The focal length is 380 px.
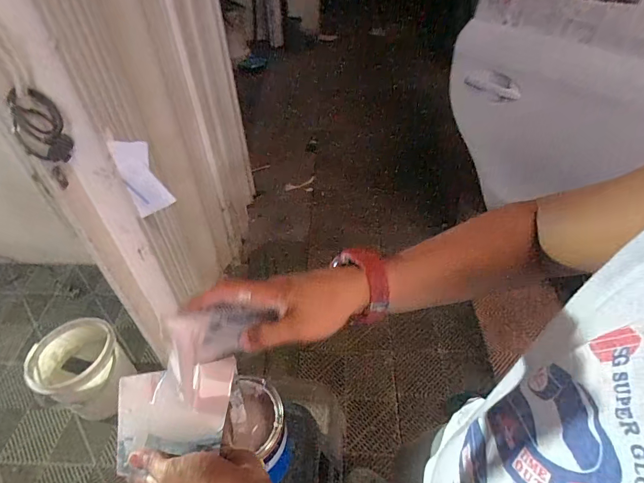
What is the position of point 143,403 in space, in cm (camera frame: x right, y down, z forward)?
(-19.6, 17.7, 40.3)

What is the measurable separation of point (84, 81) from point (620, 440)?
85.1 centimetres

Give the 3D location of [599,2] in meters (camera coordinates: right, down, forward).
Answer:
(0.866, -0.749, 1.241)

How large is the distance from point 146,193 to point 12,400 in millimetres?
1307

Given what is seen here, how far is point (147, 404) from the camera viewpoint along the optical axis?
40.2 centimetres

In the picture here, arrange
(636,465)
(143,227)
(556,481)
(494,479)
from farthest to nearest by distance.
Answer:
1. (143,227)
2. (494,479)
3. (556,481)
4. (636,465)

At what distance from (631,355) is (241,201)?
2016 mm

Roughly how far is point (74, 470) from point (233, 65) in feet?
5.39

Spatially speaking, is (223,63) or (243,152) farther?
(243,152)

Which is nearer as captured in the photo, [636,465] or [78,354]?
[636,465]

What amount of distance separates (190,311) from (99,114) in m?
0.60

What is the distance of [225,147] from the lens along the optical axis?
1813mm

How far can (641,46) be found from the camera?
49.90 inches

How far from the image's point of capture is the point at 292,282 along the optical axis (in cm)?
34.3

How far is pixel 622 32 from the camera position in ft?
4.13

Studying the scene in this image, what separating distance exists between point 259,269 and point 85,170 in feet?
4.41

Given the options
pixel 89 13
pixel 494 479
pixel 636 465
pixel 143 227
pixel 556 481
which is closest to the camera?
pixel 636 465

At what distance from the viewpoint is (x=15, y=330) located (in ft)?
5.51

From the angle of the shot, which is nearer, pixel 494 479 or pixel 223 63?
pixel 494 479

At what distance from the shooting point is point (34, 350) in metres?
1.31

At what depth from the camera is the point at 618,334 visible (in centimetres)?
24.8

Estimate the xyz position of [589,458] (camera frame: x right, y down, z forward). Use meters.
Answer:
(0.168, 0.137, 0.242)

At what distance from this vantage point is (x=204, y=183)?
1635mm
